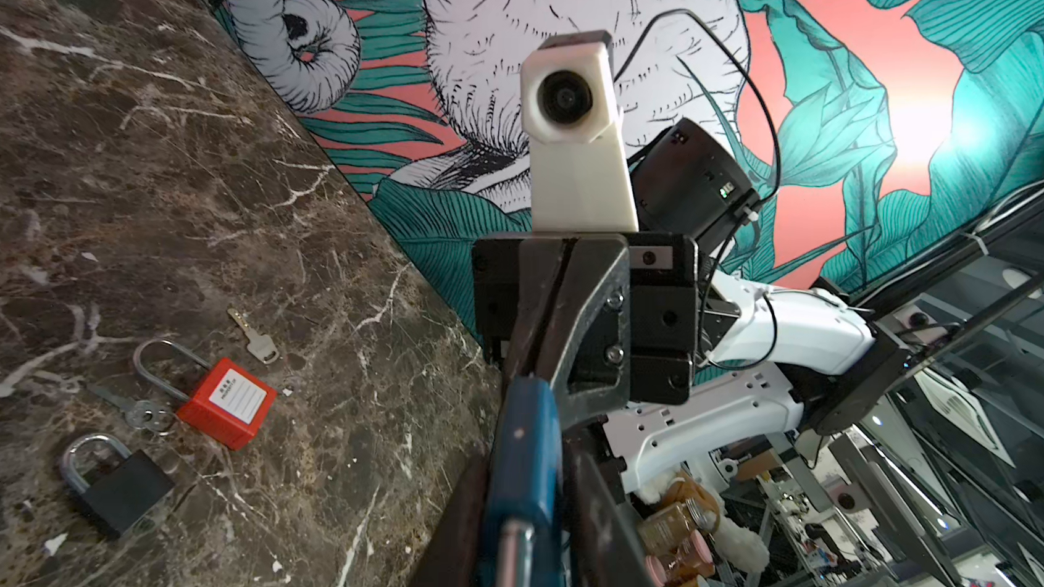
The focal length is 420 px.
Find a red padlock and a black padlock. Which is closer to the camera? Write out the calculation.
Red padlock: pixel (226, 409), depth ≈ 27.5 cm
Black padlock: pixel (115, 502), depth ≈ 21.4 cm
Comparison: 21.4 < 27.5
Closer to the camera: black padlock
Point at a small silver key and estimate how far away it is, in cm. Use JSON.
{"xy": [263, 350], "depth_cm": 34.4}
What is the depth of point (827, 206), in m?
0.670
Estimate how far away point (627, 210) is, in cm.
19.1
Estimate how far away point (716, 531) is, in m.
0.784
